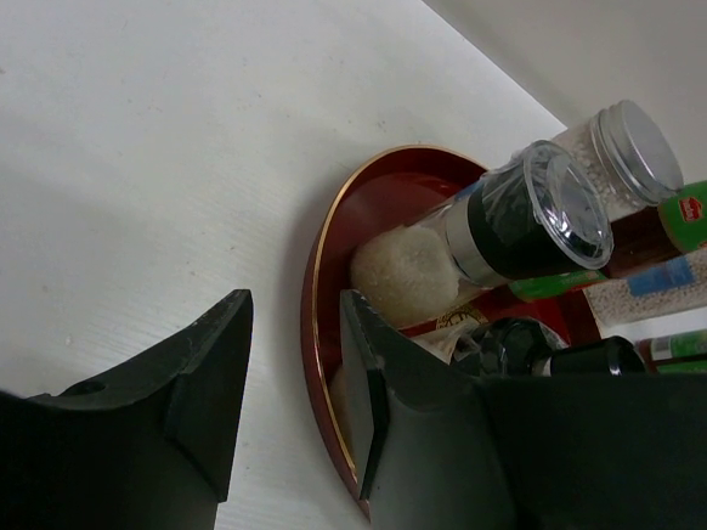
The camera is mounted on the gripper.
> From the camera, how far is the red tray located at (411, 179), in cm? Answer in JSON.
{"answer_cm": 37.1}
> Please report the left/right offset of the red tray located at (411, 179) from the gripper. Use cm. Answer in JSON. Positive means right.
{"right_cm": 8.5}
